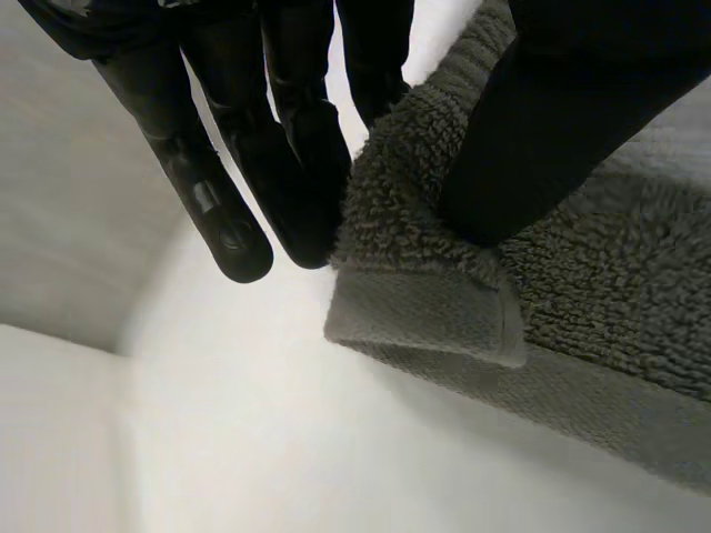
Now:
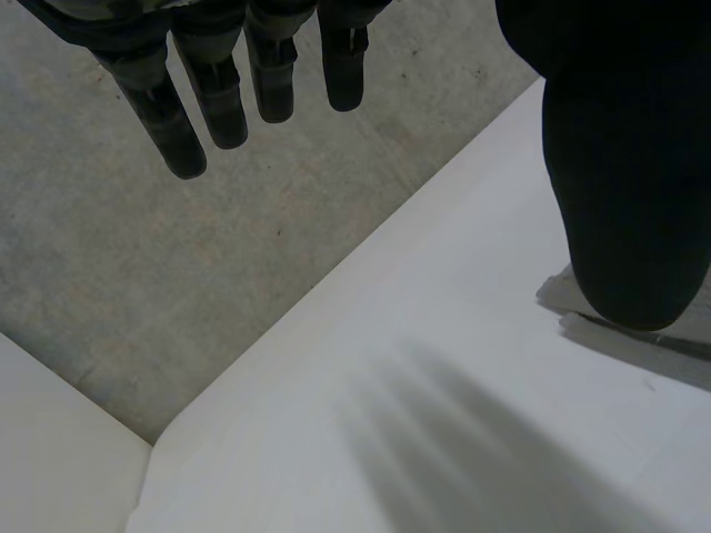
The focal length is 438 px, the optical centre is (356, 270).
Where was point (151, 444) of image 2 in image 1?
[113, 353]
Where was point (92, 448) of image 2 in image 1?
[51, 370]
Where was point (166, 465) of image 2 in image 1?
[137, 362]
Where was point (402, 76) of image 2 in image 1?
out of view
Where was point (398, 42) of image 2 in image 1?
out of view
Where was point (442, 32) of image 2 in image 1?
out of view
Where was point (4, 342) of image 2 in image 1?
out of view
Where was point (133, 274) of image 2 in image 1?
[12, 181]
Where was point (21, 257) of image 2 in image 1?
out of view
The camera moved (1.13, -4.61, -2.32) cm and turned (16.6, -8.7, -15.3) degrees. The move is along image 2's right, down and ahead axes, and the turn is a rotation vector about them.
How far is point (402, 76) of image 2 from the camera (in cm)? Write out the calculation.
In image 1: out of view, so can't triangulate
Depth ≈ 68.0 cm
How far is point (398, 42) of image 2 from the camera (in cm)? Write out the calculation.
In image 1: out of view, so can't triangulate
Depth ≈ 66.9 cm
